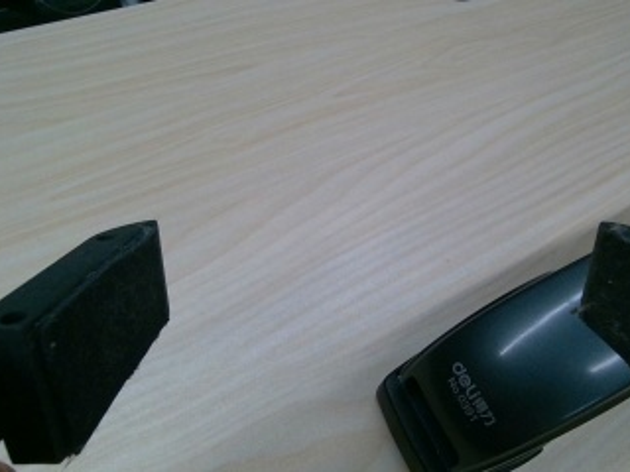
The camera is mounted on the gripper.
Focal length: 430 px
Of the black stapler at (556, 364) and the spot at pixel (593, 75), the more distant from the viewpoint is the spot at pixel (593, 75).
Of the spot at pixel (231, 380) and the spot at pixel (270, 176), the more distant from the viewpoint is the spot at pixel (270, 176).
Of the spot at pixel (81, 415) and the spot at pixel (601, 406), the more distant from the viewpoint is the spot at pixel (601, 406).
